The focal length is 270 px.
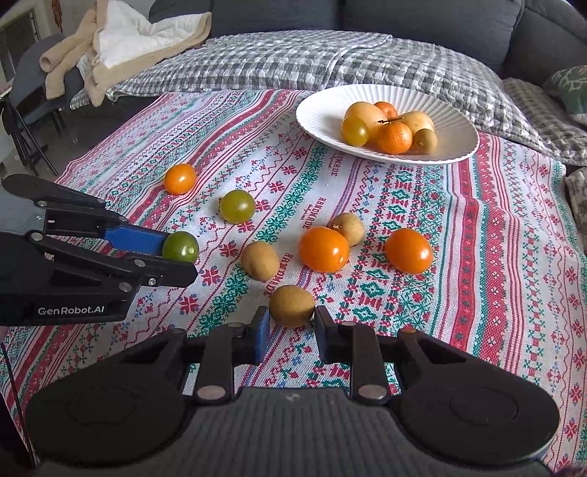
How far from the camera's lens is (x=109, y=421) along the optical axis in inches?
1.53

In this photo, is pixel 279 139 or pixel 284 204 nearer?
pixel 284 204

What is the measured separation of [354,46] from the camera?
0.400m

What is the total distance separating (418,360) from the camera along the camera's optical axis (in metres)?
0.067

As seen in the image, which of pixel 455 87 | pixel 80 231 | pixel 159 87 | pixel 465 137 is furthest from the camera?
pixel 159 87

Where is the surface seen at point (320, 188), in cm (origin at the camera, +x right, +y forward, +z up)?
(2.7, 25.0, 5.6)

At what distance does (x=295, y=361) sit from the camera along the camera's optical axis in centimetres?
15.2

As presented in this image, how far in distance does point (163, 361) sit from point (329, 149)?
10.00 inches

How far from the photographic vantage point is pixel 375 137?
9.77 inches

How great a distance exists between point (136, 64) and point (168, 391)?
1.107 meters

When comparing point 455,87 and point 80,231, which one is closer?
point 80,231

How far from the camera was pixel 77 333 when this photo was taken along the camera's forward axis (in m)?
0.167

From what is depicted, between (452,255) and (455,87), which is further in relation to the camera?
(455,87)

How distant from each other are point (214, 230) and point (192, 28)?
3.774 ft

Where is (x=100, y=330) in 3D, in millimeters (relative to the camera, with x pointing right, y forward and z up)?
(-148, 168, -63)

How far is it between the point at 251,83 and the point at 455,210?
0.402m

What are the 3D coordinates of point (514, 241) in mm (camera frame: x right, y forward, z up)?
(196, 180, 6)

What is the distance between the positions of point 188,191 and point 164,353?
0.216m

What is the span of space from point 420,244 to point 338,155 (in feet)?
0.443

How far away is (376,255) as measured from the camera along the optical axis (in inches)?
7.70

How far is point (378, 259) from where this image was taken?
193 millimetres

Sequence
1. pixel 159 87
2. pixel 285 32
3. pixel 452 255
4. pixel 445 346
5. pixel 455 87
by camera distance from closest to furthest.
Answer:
1. pixel 445 346
2. pixel 452 255
3. pixel 455 87
4. pixel 159 87
5. pixel 285 32

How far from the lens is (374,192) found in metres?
0.234
